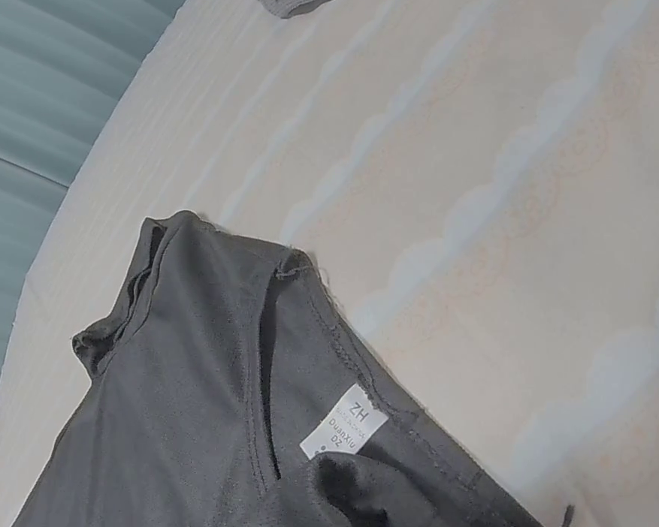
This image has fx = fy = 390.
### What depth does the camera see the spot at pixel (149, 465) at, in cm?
It's about 19.4 cm away.

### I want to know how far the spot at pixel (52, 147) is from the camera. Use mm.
It's about 1287 mm away.

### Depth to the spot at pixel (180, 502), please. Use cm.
It's about 16.4 cm away.

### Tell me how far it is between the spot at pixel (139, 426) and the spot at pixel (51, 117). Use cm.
About 152.2 cm, straight-line.

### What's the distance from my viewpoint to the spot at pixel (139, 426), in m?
0.218 m, roughly.

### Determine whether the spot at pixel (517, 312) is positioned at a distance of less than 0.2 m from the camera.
Yes.

